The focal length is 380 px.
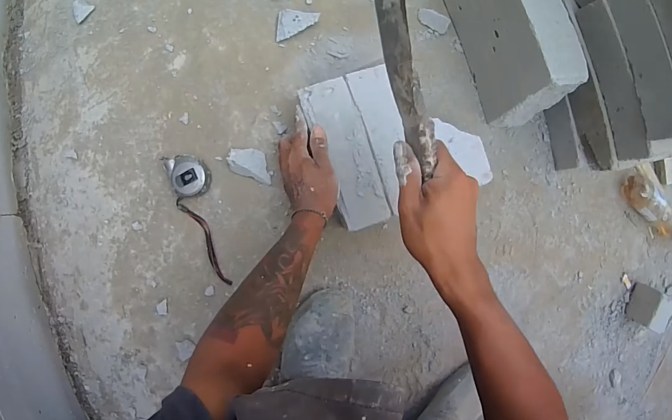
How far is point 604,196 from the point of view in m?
0.581

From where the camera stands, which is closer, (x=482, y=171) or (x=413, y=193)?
(x=413, y=193)

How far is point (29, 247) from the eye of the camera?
0.502 m

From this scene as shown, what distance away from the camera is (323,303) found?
519 millimetres

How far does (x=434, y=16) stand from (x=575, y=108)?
0.878ft

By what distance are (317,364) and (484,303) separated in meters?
0.287

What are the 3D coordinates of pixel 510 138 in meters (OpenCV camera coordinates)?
(0.286, -0.117, 0.568)

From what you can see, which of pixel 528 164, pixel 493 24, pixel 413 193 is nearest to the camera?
pixel 413 193

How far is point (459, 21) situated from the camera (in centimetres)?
53.6

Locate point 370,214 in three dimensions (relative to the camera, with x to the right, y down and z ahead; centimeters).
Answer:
(4.5, 0.5, 48.9)

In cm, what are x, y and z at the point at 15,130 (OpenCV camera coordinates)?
(-57.6, -15.5, 49.7)

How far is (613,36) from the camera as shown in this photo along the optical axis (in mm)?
362

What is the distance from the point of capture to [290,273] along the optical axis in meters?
0.404

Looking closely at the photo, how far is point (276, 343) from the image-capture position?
364 millimetres

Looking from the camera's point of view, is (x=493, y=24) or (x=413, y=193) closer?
(x=413, y=193)

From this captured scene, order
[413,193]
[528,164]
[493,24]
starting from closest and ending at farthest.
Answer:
1. [413,193]
2. [493,24]
3. [528,164]

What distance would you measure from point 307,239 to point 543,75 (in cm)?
34.7

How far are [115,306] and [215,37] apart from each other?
468 mm

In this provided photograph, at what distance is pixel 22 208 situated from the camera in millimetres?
501

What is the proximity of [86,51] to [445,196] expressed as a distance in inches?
24.75

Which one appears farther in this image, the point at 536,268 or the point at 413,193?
the point at 536,268

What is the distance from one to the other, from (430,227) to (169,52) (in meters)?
0.492

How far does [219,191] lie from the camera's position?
548 mm
